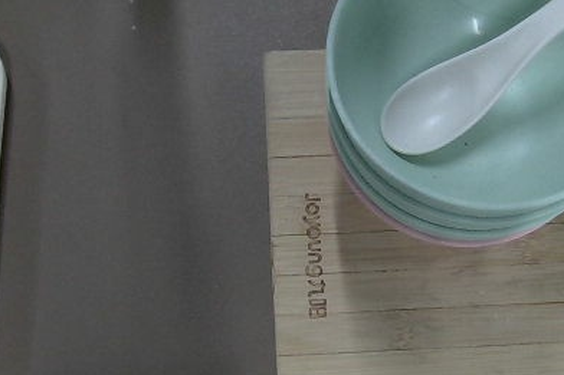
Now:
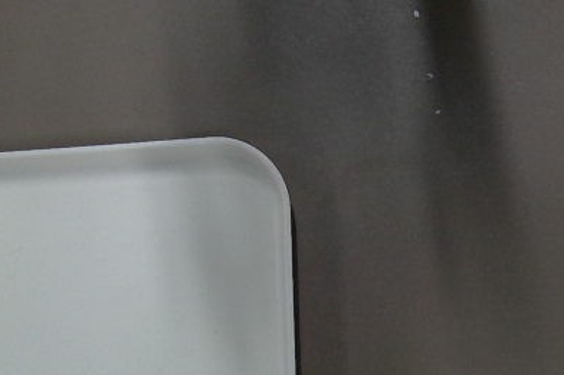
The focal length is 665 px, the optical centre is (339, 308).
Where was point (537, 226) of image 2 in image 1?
[194, 118]
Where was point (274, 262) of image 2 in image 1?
out of view
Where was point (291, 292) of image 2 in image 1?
[1, 149]
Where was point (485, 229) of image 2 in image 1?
[156, 116]
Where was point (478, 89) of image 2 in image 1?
[163, 15]
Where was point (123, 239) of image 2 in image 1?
out of view
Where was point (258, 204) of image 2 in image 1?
out of view
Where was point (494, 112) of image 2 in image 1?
[172, 33]
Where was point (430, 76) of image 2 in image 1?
[129, 1]
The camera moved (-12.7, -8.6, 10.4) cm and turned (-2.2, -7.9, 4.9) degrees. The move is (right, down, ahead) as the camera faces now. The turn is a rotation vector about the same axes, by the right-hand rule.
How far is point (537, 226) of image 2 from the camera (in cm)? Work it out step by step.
In image 1: (194, 118)
Lens distortion: small
Corrected for the turn = (194, 118) rotated by (2.2, 7.9, -4.9) degrees = (270, 104)
Parallax in x = 270 - 537 = -267 px
Pixels from centre = 270 - 339 = -69 px
Depth = (focal length × move right - pixels from centre × move ahead) / parallax = (665 × (-12.7) - (-69) × 10.4) / (-267) = (-8445.5 - (-717.6)) / (-267) = -7727.9 / (-267) = 28.9 cm
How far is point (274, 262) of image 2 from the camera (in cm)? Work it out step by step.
In image 1: out of view, so can't triangulate
Depth ≈ 30.3 cm
